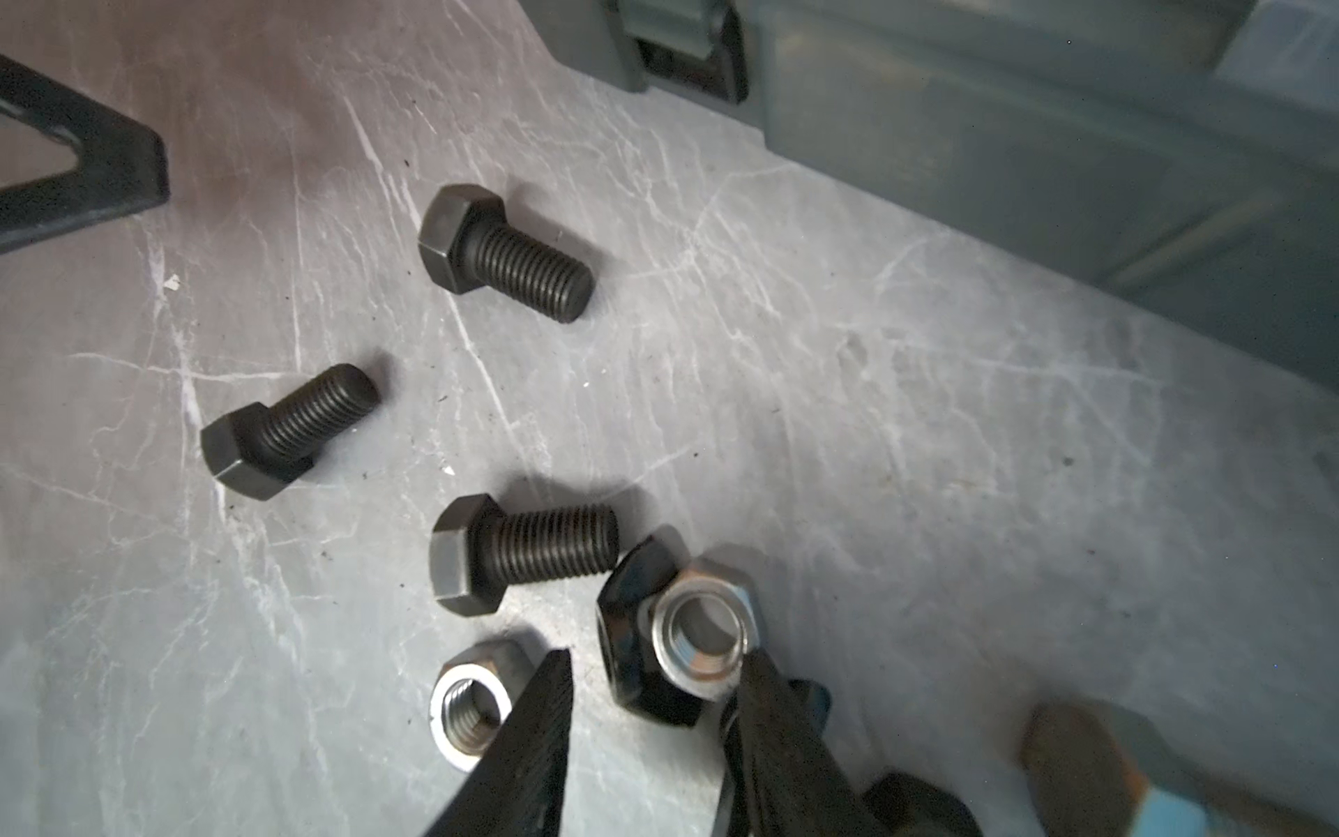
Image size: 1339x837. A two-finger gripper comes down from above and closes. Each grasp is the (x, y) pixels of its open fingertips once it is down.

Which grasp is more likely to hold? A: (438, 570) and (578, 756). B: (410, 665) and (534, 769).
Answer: B

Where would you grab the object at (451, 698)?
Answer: [[430, 635], [541, 744]]

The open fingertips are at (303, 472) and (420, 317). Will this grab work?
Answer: No

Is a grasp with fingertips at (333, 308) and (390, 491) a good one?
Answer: Yes

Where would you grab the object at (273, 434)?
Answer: [[228, 497], [423, 342]]

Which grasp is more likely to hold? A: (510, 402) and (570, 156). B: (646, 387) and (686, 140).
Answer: A

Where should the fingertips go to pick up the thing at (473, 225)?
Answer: [[487, 354], [557, 179]]

